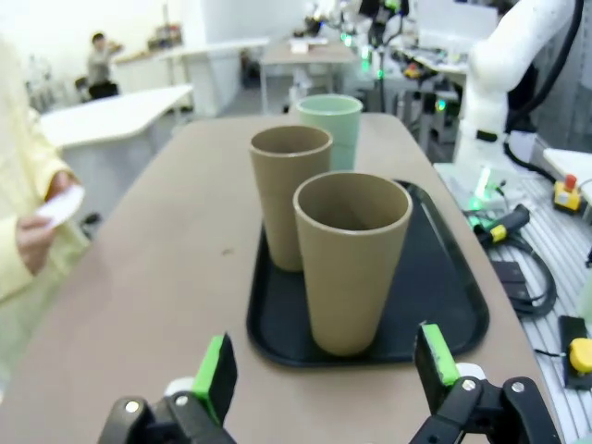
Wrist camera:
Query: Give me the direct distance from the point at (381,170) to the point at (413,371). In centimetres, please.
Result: My estimate is 40.8 centimetres.
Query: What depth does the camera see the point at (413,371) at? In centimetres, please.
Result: The point at (413,371) sits about 29.3 centimetres away.
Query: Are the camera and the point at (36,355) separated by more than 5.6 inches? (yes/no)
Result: Yes
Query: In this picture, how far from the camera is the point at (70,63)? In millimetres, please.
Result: It's roughly 3727 millimetres from the lens.
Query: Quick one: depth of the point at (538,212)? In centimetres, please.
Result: It's 73.3 centimetres away.
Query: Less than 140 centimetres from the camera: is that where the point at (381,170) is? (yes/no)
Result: Yes
